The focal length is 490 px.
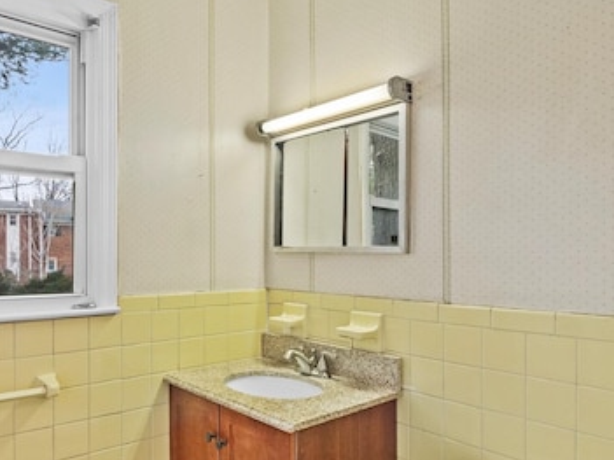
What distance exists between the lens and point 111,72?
1.70m

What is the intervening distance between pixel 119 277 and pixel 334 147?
0.94 metres

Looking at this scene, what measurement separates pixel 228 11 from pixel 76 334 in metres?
1.44

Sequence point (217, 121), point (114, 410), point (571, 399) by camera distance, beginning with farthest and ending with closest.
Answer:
point (217, 121)
point (114, 410)
point (571, 399)

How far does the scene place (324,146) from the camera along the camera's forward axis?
1.99 meters

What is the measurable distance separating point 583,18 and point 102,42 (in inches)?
56.5

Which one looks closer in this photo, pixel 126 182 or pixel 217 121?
pixel 126 182

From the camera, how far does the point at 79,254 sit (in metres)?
1.65

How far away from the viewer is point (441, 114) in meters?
1.68

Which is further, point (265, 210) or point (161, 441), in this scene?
point (265, 210)

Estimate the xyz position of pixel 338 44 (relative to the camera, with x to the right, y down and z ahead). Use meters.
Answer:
(0.10, -0.69, 1.97)

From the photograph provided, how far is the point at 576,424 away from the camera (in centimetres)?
135

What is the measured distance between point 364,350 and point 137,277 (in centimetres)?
86

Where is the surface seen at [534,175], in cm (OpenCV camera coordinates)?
(61, -14, 147)

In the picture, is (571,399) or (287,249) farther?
(287,249)

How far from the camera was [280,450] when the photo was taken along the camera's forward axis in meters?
1.34

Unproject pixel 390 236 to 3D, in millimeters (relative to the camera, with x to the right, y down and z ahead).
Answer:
(275, 30, 1751)

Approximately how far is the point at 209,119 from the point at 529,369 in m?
1.43

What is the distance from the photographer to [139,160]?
1765 millimetres

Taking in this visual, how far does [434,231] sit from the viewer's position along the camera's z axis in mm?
1669

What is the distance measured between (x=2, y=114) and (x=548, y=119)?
1636 millimetres

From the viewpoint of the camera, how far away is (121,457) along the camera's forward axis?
5.34 ft

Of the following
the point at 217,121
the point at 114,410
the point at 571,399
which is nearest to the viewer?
the point at 571,399
